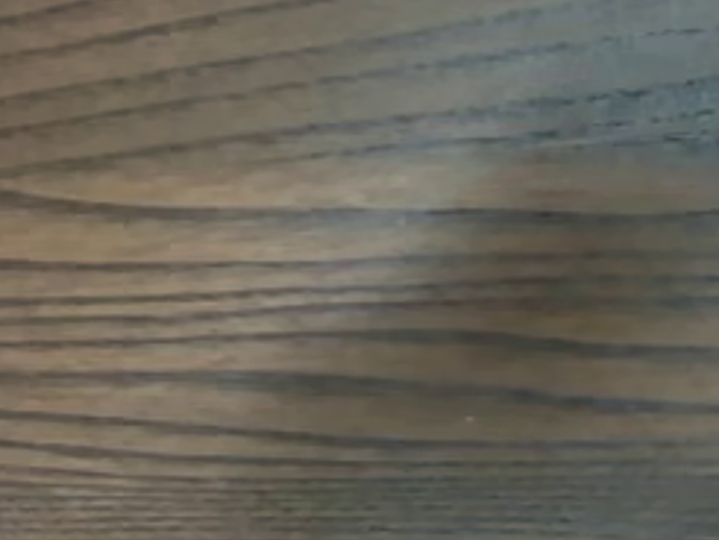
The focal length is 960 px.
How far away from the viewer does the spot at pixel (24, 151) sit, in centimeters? 18.5 centimeters
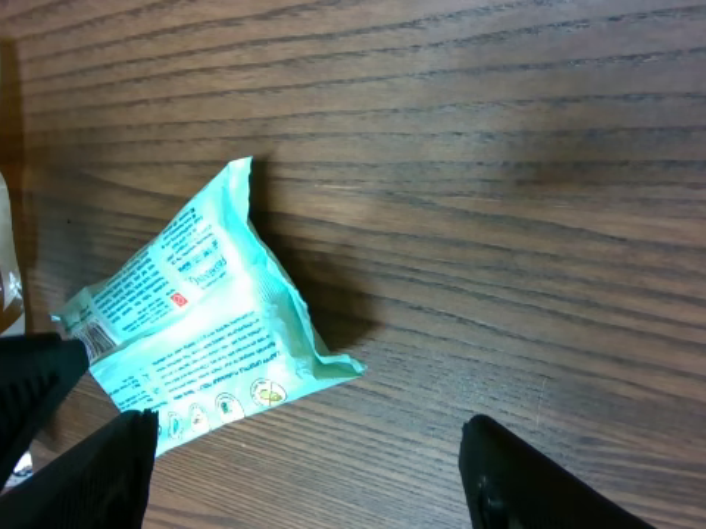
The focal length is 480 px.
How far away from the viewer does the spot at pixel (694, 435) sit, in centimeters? 14.7 centimeters
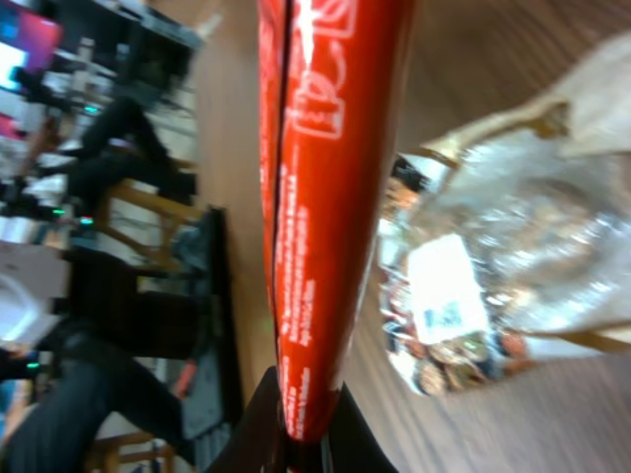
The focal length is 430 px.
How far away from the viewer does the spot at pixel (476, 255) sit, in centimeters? 21.1 centimeters
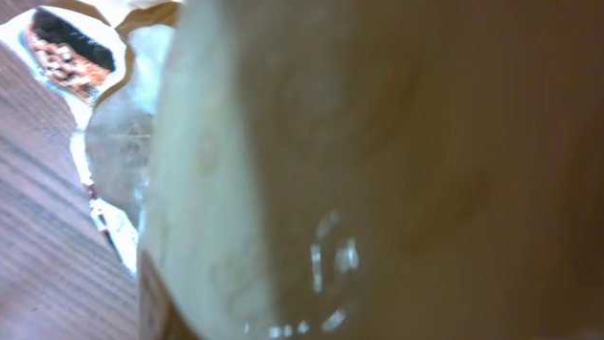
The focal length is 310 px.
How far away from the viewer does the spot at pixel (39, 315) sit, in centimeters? 18.8 centimeters
